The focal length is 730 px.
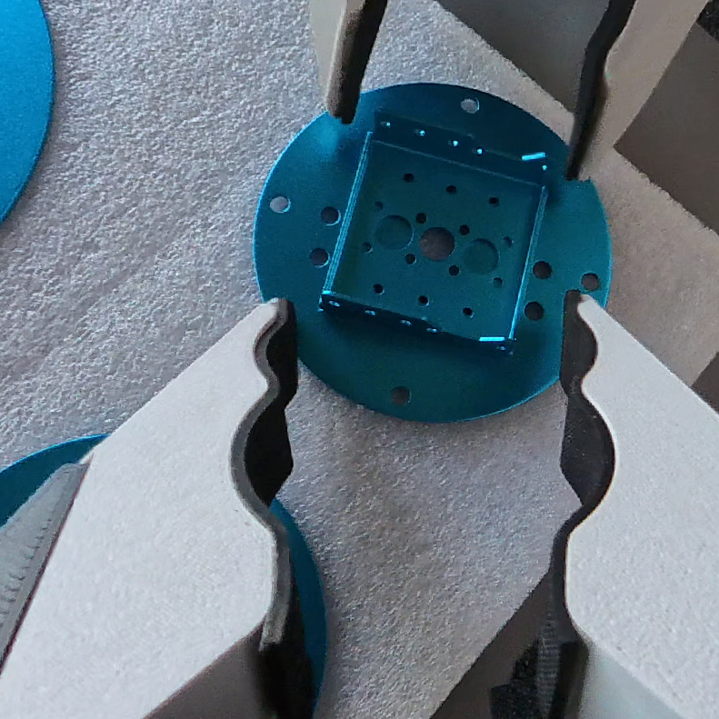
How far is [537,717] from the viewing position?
0.143 m

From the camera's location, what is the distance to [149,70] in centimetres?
17.4

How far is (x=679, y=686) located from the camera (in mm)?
63

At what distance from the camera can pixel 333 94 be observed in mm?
155

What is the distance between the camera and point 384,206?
0.535ft

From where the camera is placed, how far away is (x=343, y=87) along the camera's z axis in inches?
6.05

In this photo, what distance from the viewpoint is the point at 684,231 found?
0.166 m
